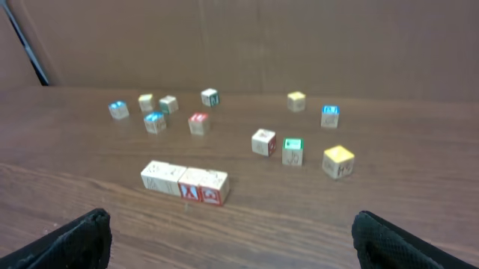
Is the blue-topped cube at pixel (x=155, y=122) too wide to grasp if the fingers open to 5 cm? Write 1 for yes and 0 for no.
0

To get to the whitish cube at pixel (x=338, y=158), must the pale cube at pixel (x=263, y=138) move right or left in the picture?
right

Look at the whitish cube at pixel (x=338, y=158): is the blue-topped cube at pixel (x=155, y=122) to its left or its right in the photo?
left

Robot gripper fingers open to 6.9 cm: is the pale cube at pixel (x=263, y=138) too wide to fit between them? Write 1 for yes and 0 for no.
0

